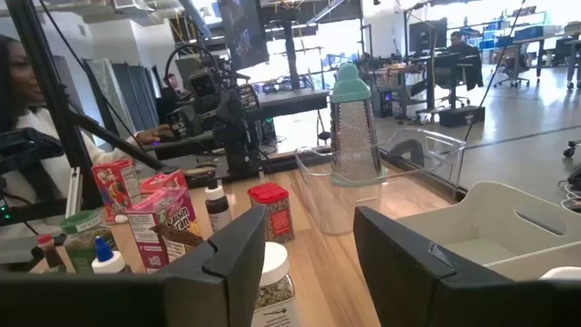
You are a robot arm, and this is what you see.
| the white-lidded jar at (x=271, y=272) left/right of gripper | left |
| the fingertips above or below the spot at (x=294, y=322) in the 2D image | above |
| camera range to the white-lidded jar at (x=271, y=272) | 22.8 cm |
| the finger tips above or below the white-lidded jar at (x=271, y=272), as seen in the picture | above |
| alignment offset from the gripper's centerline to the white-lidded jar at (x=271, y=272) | left by 2.3 cm, then down by 10.2 cm |
